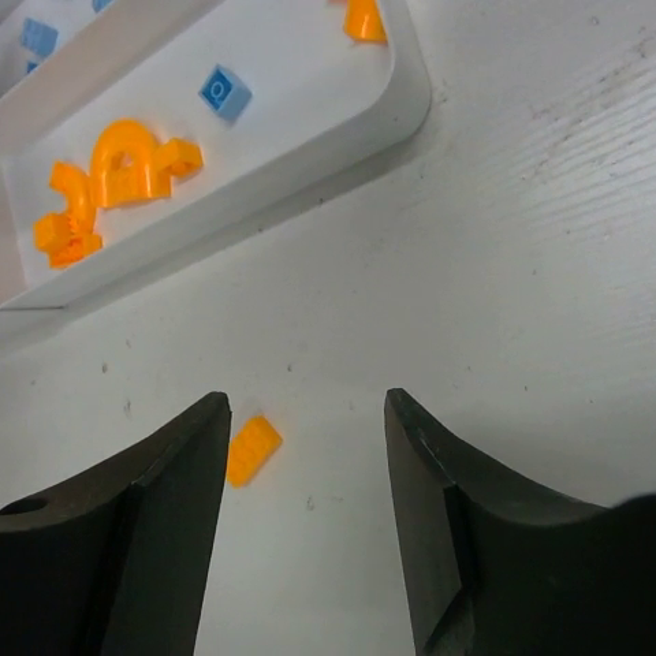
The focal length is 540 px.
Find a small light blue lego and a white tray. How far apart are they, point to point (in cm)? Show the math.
Small light blue lego: pixel (223, 92), depth ≈ 23.1 cm
White tray: pixel (336, 99), depth ≈ 21.7 cm
Gap across the image ≈ 4.9 cm
Depth gap = 23.1 − 21.7 = 1.4 cm
Straight-line distance = √(gap across the image² + depth gap²) = √(4.9² + 1.4²) = 5.1 cm
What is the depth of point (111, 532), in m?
0.069
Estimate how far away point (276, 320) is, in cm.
24.1
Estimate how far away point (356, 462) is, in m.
0.225
